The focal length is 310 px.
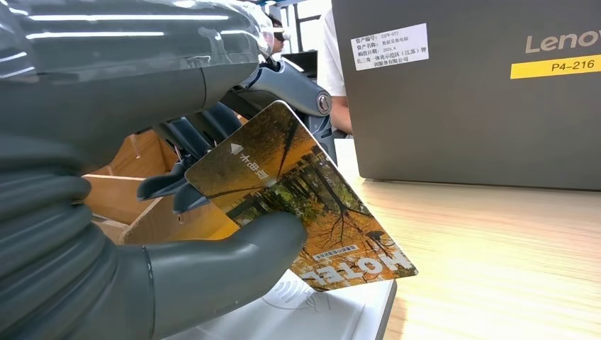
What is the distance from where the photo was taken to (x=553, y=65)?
198 millimetres

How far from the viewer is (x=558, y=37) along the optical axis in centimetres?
19.0

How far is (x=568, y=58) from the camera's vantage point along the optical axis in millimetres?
193

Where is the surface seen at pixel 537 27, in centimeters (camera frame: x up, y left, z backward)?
(8.9, -15.0, -19.2)

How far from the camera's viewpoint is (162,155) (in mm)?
239

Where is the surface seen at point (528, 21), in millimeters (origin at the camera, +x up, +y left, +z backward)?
(93, -144, -192)

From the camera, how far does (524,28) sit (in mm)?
195

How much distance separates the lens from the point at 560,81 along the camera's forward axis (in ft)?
0.660

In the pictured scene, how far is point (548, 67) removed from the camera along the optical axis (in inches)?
7.87

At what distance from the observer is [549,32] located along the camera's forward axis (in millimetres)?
191

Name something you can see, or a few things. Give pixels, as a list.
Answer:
- white card reader (333,316)
